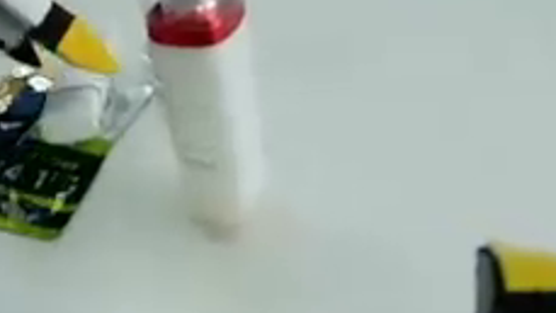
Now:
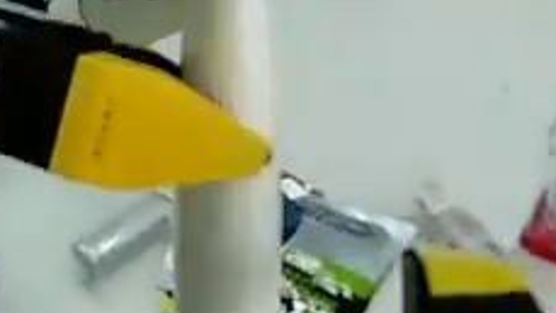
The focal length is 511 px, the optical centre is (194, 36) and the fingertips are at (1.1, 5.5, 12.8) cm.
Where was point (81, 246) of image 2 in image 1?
out of view
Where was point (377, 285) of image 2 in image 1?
[113, 142]
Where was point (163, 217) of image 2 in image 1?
out of view
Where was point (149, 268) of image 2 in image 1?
out of view
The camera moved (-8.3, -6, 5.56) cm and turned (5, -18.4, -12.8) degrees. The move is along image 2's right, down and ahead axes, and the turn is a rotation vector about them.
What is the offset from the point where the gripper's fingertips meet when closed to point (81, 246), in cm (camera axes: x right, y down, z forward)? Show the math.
Match in image 1: out of view, so can't triangulate
Estimated depth: about 32.7 cm
Right of the camera: about -7.8 cm
Down from the camera: about 14.6 cm
Offset = (right, down, depth) - fingertips = (-7.8, 14.6, 32.7) - (1.1, 5.5, 12.8) = (-8.9, 9.1, 19.9) cm
Between the fingers? no
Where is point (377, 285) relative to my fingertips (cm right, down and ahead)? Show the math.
Match in image 1: (113, 142)
Lens distortion: too large to triangulate
Estimated depth: about 28.9 cm
Right of the camera: about 12.0 cm
Down from the camera: about 16.3 cm
Offset = (right, down, depth) - fingertips = (12.0, 16.3, 28.9) - (1.1, 5.5, 12.8) = (10.9, 10.8, 16.1) cm
Between the fingers? no
